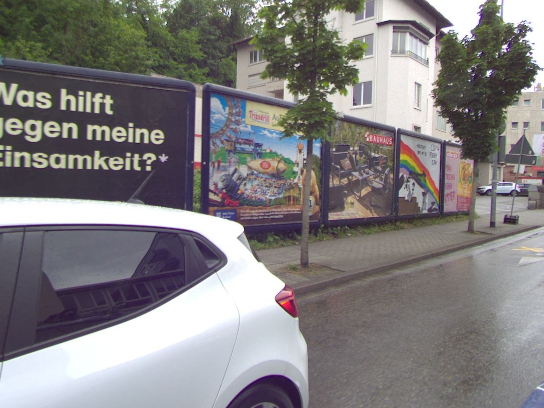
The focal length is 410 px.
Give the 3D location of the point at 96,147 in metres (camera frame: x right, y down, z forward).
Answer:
(-3.04, -0.94, 6.79)

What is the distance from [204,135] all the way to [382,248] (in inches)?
184

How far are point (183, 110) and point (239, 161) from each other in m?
1.56

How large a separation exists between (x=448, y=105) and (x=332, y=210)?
19.6 feet

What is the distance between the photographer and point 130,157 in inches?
279

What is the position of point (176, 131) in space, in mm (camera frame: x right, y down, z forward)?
(-1776, -1291, 7438)

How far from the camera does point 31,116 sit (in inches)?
246

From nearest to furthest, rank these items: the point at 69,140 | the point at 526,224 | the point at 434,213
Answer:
the point at 69,140 → the point at 434,213 → the point at 526,224

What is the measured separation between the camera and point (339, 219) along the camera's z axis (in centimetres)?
1111

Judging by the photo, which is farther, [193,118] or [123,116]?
[193,118]

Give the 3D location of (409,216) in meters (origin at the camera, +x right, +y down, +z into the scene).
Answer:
(4.48, 0.37, 14.33)

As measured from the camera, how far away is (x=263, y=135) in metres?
8.89

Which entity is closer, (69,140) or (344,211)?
(69,140)

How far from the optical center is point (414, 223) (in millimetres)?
14628

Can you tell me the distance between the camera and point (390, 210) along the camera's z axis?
13316 mm

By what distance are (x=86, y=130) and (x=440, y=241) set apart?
8.87m

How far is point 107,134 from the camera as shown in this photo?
688cm

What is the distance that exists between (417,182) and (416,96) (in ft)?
83.4

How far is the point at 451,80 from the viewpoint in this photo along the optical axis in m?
12.9

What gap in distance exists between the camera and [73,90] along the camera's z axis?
6535 mm

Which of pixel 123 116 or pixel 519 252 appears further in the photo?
pixel 519 252

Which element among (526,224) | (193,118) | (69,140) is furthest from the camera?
(526,224)

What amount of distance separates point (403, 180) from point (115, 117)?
989cm
